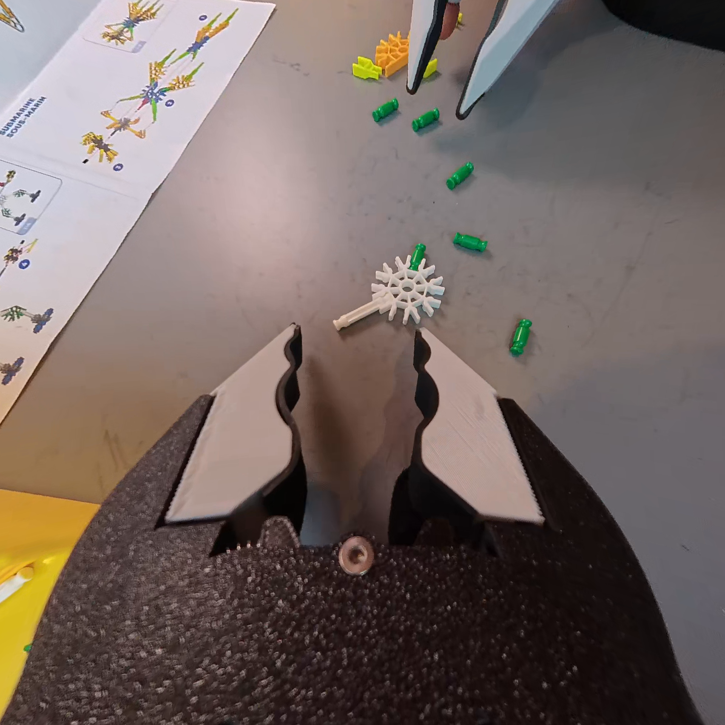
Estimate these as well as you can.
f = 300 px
The direct distance between the surface at 405,476 and the surface at 383,190 works out to 6.4 inches.
The direct distance between the surface at 298,37 and the surface at 480,227 works out to 8.2 inches.
The direct distance between the surface at 576,171 and the surface at 483,182 works out to 2.1 inches.
From where the picture was taken, the surface at 483,182 is about 7.1 inches away.
Looking through the camera, the surface at 576,171 is about 7.0 inches away.
Judging by eye, the surface at 383,190 is 7.3 inches from the camera.
The surface at 298,37 appears at a camera distance of 8.9 inches.
The z-distance from the camera to the surface at 379,105 is 8.0 inches.
